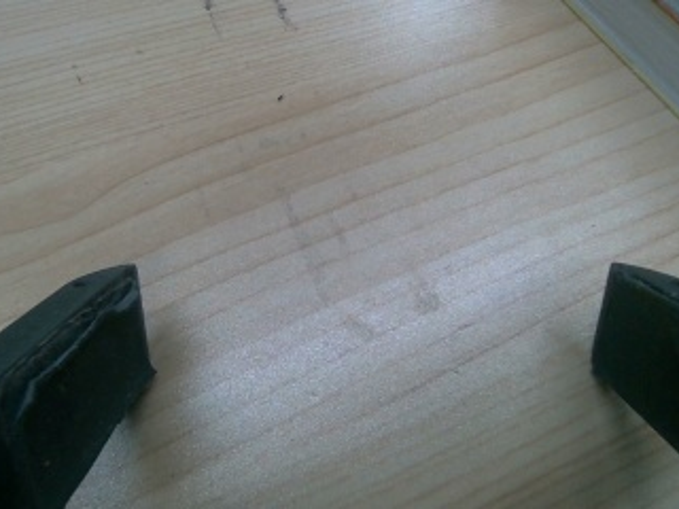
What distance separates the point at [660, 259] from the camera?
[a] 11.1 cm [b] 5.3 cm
a
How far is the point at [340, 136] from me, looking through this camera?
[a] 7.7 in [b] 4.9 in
b
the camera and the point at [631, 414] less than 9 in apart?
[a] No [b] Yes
b
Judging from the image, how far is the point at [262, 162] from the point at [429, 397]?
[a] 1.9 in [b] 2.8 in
b
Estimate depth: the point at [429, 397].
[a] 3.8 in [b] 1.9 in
a
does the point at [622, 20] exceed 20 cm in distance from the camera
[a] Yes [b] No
b
